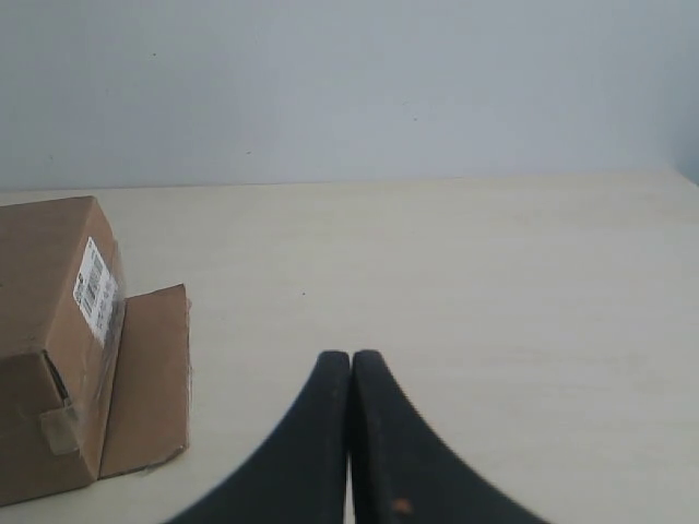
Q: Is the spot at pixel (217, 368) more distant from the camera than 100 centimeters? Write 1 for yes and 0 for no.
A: 0
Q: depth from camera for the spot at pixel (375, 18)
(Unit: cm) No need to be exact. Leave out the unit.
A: 60
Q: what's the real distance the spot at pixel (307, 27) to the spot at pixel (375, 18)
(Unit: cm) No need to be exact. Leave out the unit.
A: 8
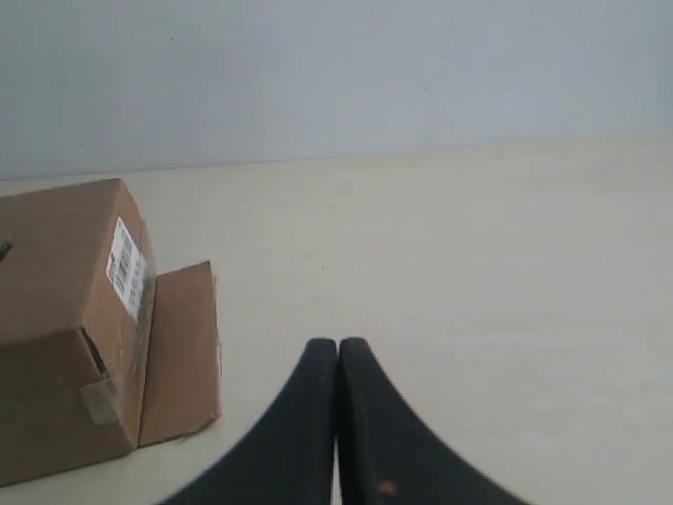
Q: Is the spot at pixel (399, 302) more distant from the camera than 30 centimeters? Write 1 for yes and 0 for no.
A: 1
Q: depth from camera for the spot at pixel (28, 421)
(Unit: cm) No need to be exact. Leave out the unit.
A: 30
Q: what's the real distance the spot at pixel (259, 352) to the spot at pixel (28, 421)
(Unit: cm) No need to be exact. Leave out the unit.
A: 16
